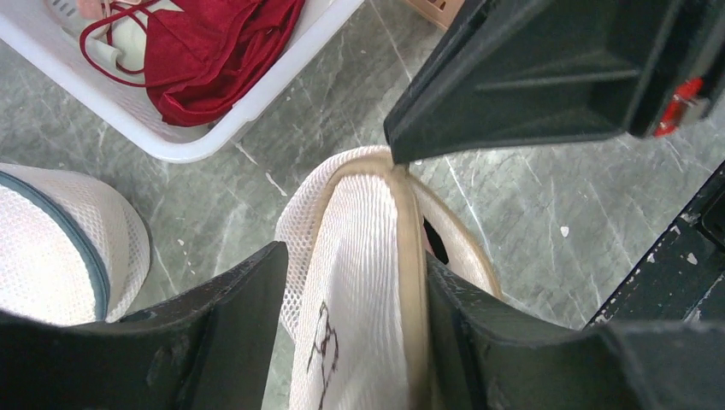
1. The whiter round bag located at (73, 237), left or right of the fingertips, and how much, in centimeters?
17.5 centimeters to the left
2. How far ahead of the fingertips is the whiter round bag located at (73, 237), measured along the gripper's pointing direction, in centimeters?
4.8 centimeters
